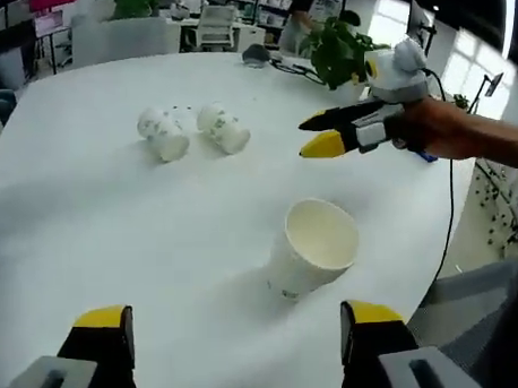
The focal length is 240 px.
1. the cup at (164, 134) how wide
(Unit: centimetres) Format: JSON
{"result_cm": 5.7}
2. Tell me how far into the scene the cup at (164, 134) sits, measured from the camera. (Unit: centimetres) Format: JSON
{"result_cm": 35.9}
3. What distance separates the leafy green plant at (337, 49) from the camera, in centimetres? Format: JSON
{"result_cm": 60.6}
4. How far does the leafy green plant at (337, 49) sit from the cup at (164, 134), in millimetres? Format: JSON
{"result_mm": 624}
